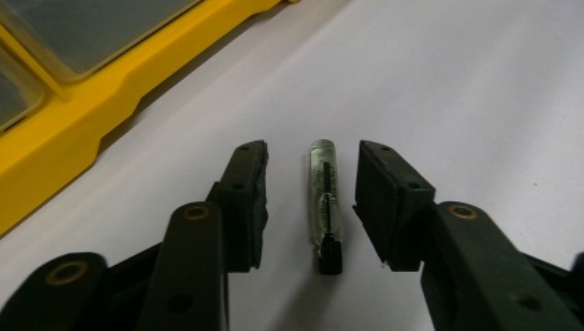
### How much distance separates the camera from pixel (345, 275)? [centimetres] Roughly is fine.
10cm.

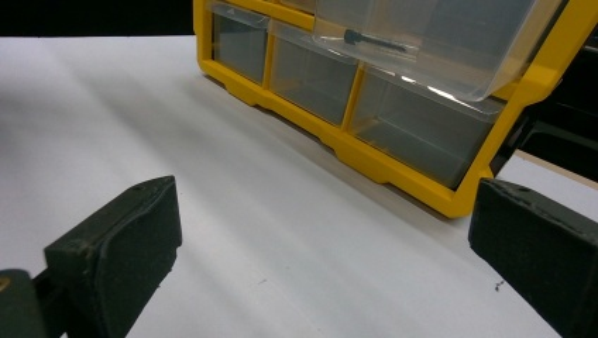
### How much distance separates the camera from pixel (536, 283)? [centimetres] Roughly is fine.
7cm.

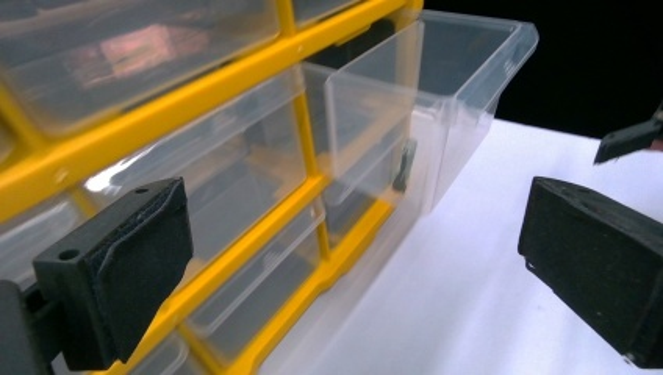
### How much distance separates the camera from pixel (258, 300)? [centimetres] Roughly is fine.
24cm.

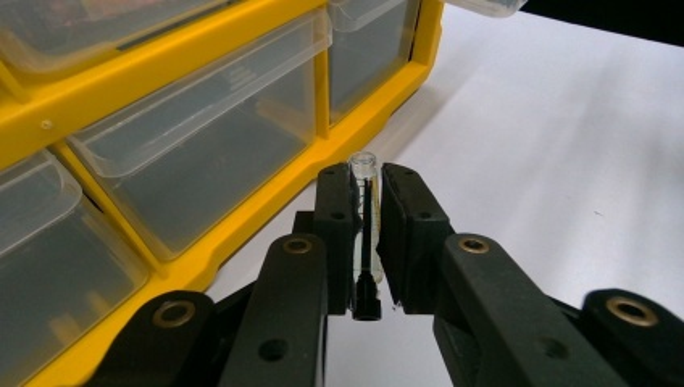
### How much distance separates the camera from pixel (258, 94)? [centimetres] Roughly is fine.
16cm.

